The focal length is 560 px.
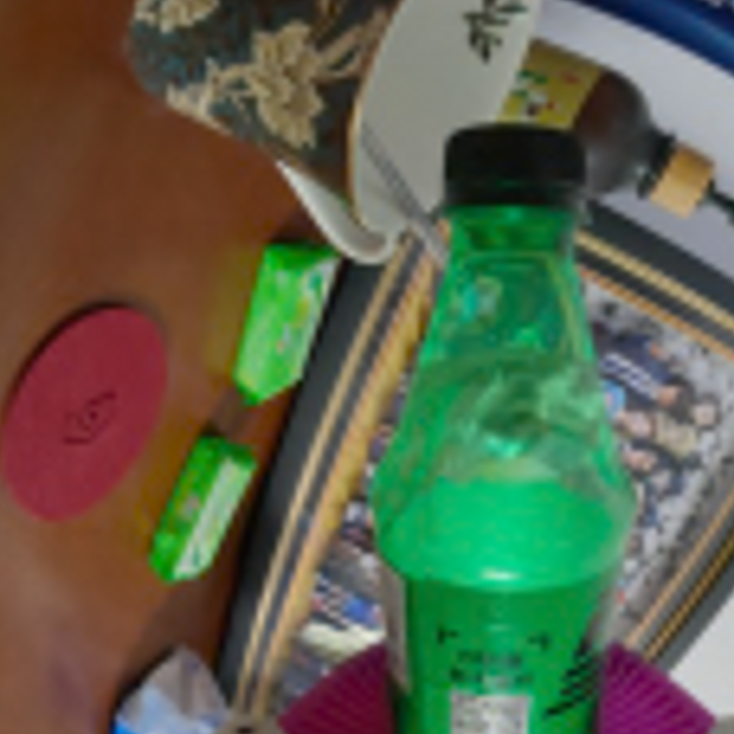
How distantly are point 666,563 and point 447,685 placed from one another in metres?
0.355

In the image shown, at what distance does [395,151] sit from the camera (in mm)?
162

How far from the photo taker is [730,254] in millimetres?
351

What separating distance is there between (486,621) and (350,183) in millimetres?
90

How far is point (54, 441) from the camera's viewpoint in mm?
187

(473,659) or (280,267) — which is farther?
(280,267)

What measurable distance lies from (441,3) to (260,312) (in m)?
0.174

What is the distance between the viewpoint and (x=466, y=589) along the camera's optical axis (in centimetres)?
8.7

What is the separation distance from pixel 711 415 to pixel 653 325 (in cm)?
8.1

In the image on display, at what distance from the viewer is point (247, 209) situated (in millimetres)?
243

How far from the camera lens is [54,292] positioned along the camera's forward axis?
163mm

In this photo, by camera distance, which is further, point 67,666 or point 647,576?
point 647,576

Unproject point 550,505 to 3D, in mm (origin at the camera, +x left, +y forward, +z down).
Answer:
(-29, 84, 22)

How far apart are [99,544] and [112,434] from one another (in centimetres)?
6.1

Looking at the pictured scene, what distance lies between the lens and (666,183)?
0.235m

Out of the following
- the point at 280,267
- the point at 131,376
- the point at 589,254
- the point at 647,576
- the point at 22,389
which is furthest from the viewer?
the point at 647,576

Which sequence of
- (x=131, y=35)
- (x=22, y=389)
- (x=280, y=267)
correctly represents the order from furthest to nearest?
(x=280, y=267), (x=22, y=389), (x=131, y=35)

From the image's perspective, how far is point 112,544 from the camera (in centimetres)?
25.2

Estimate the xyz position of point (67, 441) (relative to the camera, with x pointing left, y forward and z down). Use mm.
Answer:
(119, 195, 25)

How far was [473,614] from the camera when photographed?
0.088 m

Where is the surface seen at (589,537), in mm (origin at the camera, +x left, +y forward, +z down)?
(-36, 85, 28)

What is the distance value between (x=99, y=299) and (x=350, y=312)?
0.193 meters
